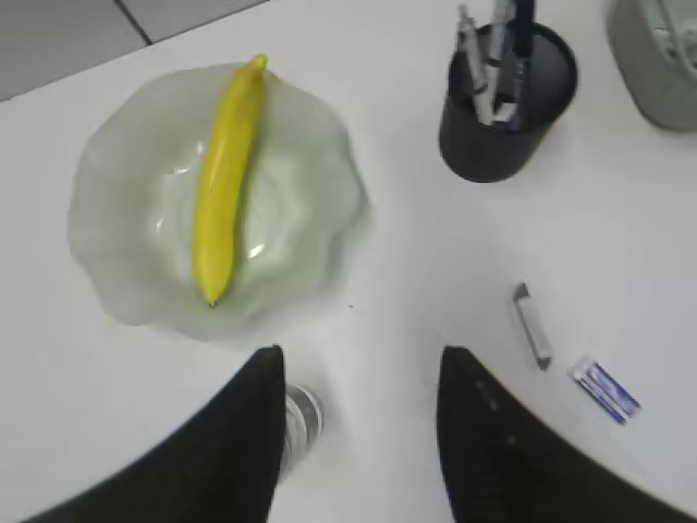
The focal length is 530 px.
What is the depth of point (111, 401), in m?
0.427
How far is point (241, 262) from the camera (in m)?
0.431
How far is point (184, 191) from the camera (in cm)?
45.4
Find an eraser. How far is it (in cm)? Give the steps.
Pixel: (604, 389)
Edge pixels: (594, 400), (614, 380)
Span in the image = sqrt((614 - 594)**2 + (400 - 380)**2) = 28 px
Physical span ~ 2.1 cm
Distance = focal length * physical span / span in the image = 530 * 2.1 / 28 = 39.8 cm
